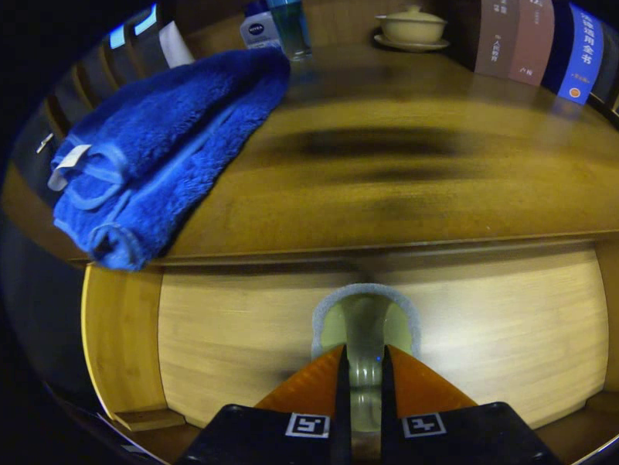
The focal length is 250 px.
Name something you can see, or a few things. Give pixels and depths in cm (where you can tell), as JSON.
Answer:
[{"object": "saucer", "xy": [413, 47]}, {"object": "darker wooden countertop", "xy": [423, 185], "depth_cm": 9.5}, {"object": "open drawer", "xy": [122, 340]}, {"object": "folded blue towel", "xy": [161, 146]}, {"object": "white bottle", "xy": [260, 31]}, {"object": "teal tumbler", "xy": [290, 21]}]

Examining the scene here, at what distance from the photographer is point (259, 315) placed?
0.21 meters

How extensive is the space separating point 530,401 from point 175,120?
33.8cm

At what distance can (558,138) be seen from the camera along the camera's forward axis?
89mm

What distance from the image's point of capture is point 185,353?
213mm

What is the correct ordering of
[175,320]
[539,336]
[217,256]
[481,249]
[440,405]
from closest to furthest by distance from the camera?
[440,405] < [481,249] < [217,256] < [539,336] < [175,320]

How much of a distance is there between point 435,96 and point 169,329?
1.118 ft

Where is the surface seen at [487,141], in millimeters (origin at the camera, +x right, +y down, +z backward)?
(88, -58, -100)

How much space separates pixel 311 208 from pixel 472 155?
0.268 ft

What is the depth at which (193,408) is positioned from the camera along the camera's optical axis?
181mm

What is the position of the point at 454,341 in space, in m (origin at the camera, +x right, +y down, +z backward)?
(0.107, 0.096, -0.152)

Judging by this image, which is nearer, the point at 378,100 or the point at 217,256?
the point at 217,256

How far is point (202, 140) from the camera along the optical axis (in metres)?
0.12

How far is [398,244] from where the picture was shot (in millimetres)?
85

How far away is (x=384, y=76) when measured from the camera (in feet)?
0.52

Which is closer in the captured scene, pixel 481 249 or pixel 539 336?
pixel 481 249

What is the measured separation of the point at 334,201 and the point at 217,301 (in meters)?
0.19

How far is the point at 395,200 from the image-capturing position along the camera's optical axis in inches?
3.74
